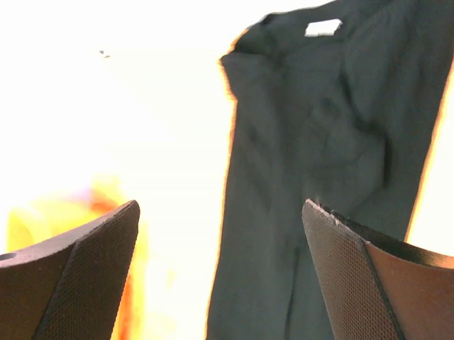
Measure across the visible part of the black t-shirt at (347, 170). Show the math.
Actual size ≈ 23.0 cm
Opposite edges: (230, 164), (420, 174)
Size in the image = √((420 − 230)² + (174 − 164)²) = 190 px
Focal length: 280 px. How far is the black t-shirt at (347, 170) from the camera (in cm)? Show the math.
Depth = focal length × actual size ÷ size in the image = 280 × 23.0 ÷ 190 = 33.9 cm
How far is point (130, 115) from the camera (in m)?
0.58
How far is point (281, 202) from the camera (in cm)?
35.1
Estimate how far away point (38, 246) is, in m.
0.09
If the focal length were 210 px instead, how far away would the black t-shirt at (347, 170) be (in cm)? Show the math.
Depth = focal length × actual size ÷ size in the image = 210 × 23.0 ÷ 190 = 25.4 cm
